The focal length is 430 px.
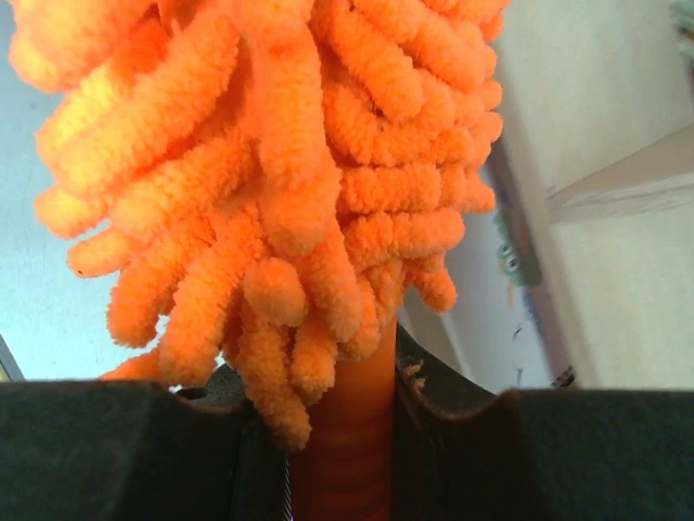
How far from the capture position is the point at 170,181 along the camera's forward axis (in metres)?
0.062

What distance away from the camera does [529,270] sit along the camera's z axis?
0.326 m

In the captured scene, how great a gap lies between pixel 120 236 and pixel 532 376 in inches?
12.62

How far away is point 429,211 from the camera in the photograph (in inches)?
3.02

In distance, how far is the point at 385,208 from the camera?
2.86 inches

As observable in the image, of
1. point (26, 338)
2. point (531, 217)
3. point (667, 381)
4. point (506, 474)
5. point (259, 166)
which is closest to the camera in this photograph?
point (506, 474)

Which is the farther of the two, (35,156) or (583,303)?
(35,156)

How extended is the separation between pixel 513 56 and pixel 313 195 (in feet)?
0.493

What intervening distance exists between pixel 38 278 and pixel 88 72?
296 millimetres

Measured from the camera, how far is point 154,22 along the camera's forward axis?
6.2cm

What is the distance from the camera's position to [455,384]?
0.081 metres

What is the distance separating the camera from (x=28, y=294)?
294 mm

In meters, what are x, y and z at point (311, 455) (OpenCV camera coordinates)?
(-0.007, 0.039, 0.088)

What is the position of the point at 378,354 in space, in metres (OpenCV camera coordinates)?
(0.006, 0.017, 0.083)

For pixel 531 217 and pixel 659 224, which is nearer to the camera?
pixel 531 217

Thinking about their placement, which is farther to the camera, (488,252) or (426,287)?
(488,252)

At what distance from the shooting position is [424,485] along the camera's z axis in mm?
63

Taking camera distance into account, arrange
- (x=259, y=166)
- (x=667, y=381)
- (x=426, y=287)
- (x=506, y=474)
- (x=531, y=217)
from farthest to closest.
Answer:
(x=667, y=381) > (x=531, y=217) > (x=426, y=287) > (x=259, y=166) > (x=506, y=474)

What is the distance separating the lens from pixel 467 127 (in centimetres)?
7.7

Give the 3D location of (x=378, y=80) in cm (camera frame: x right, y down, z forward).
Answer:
(0.5, -2.8, 6.5)

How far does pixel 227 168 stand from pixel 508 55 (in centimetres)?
15.1

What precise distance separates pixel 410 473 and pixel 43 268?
0.318m

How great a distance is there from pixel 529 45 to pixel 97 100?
0.174m
